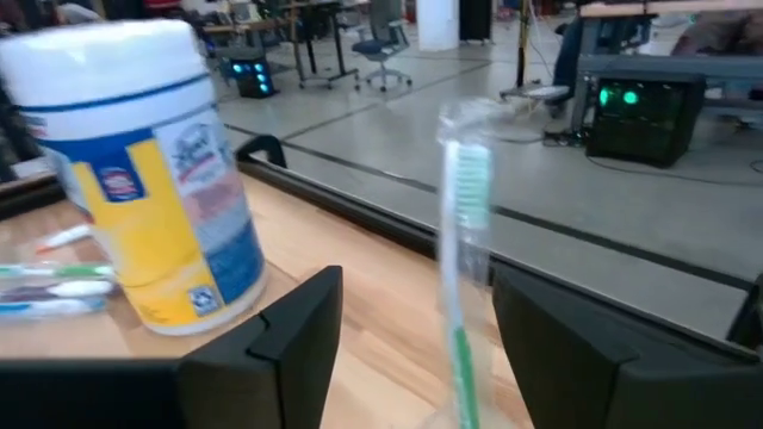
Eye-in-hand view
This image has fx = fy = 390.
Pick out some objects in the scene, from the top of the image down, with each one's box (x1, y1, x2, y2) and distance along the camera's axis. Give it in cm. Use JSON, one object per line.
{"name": "gray office chair", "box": [352, 0, 412, 92], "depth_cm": 434.8}
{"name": "wooden desk", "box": [201, 18, 291, 35], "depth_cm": 488.5}
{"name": "yellow blue wipes canister", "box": [0, 20, 265, 335], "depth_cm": 21.7}
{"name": "black computer tower", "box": [230, 57, 278, 99], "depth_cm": 476.9}
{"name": "black computer tower", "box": [584, 72, 706, 168], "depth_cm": 233.5}
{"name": "wooden desk", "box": [0, 176, 532, 429], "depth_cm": 25.5}

